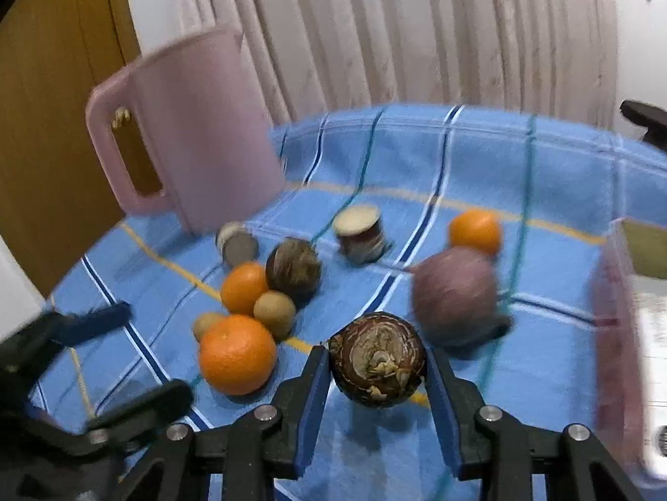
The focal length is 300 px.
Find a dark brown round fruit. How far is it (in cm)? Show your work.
Position in the image: (378, 356)
Endpoints: (356, 318), (399, 403)
Span in the image = √((399 − 356)² + (403 − 318)²) = 95 px
Physical span ≈ 3.7 cm
Distance = focal length × physical span / span in the image = 300 × 3.7 / 95 = 11.7 cm
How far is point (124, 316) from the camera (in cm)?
14.5
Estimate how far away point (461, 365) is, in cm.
14.8
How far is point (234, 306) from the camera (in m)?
0.184
